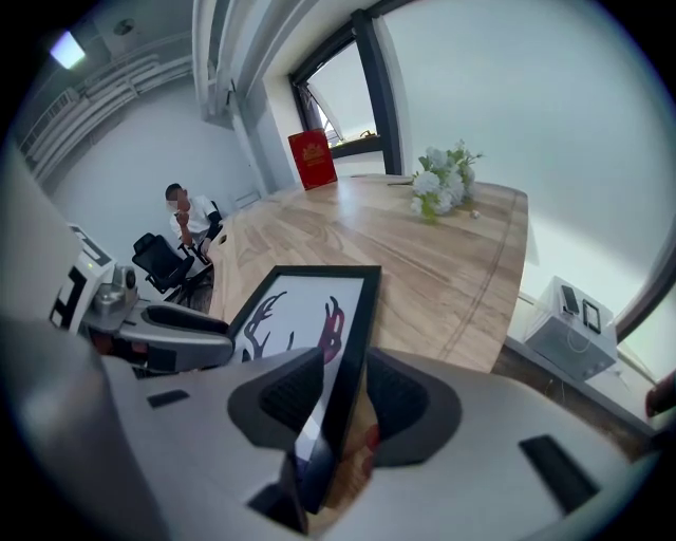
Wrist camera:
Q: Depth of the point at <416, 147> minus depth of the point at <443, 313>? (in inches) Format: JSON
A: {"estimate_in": 24.8}
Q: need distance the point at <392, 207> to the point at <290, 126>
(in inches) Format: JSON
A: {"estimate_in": 59.4}
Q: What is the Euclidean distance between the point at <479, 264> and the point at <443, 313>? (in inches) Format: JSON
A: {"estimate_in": 3.4}
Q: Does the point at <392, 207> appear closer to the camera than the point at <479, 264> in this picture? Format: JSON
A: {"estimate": false}
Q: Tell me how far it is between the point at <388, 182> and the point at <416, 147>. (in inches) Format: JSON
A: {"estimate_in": 21.5}
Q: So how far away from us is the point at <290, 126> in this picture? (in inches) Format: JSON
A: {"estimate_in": 43.8}
